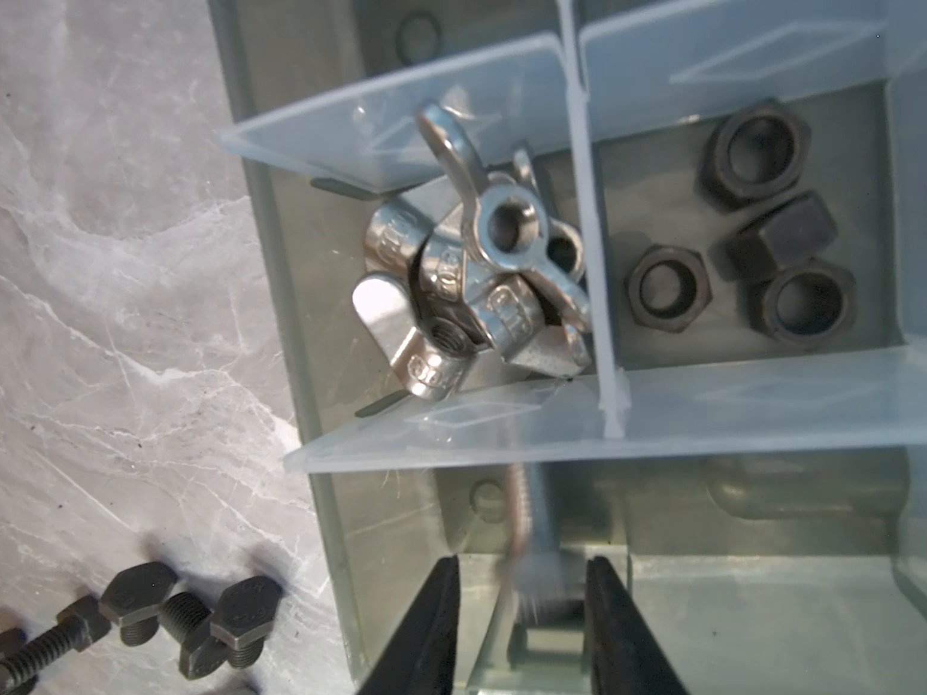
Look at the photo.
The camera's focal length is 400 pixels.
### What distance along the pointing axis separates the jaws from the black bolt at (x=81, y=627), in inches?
Around 2.4 inches forward.

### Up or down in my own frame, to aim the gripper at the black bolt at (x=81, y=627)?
Move down.

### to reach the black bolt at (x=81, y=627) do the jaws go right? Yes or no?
no

